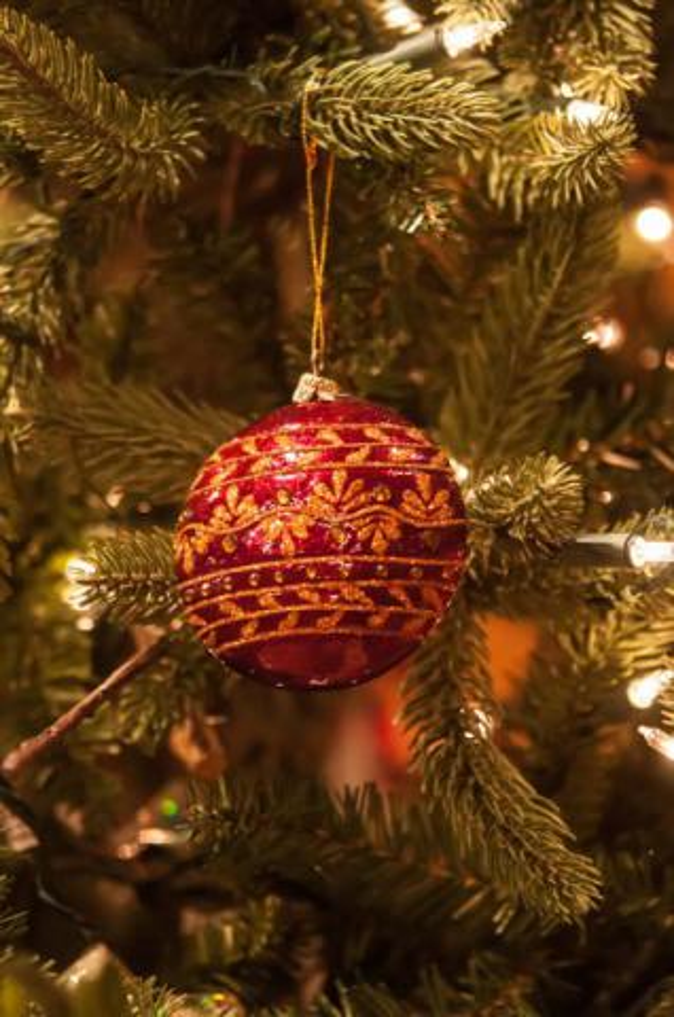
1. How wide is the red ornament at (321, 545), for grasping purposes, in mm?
78 mm.
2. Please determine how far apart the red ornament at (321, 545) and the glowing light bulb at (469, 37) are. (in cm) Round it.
16 cm.
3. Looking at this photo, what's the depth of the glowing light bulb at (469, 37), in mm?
611 mm.
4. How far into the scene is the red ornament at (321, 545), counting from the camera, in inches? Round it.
22 in.
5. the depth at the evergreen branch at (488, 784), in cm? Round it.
61 cm.
